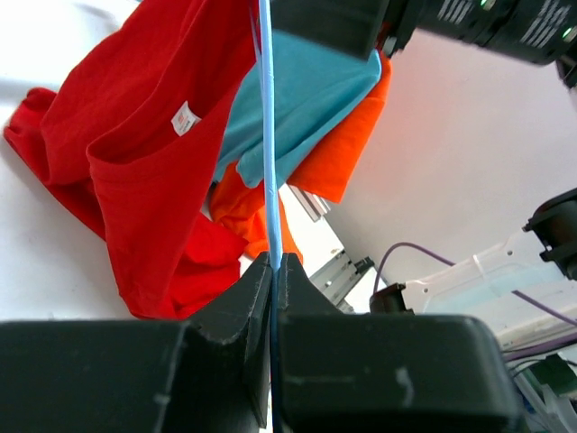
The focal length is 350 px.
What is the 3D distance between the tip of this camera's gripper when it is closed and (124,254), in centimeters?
27.6

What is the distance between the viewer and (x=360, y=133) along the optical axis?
44.1 centimetres

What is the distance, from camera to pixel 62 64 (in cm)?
52.3

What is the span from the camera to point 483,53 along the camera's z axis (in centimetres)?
63.1

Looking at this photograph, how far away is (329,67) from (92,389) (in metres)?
0.471

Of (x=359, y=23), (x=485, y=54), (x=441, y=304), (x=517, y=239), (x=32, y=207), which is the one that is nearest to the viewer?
(x=359, y=23)

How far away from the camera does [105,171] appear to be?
1.047 ft

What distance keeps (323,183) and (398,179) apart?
374mm

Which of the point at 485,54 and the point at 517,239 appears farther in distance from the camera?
the point at 485,54

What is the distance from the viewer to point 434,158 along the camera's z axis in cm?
73.2

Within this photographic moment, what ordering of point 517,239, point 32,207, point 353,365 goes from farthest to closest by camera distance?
point 517,239, point 32,207, point 353,365

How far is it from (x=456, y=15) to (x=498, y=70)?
0.507 meters

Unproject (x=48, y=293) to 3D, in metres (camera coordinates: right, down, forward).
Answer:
(-0.243, 0.073, 0.349)

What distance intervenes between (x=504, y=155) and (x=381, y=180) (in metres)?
0.243

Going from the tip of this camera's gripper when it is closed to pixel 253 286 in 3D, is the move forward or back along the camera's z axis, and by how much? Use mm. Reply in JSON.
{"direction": "back", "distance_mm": 45}

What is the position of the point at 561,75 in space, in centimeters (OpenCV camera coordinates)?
(22.0, -11.8, 28.3)

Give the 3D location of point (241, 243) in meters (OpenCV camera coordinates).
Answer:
(-0.073, 0.032, 0.522)

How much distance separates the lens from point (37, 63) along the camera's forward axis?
0.491 m

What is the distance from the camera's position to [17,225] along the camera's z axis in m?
0.361

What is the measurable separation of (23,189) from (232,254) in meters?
0.257

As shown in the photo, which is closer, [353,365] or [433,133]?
[353,365]

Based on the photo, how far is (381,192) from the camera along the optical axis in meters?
0.805

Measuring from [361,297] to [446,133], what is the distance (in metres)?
0.389

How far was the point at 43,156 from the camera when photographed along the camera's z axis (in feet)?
1.336

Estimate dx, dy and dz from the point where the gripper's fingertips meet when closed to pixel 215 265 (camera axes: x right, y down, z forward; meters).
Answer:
(-0.097, 0.044, 0.329)

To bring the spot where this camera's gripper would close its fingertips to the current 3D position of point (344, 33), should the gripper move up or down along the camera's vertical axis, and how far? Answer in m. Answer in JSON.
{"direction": "up", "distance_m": 0.134}

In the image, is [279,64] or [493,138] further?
[493,138]
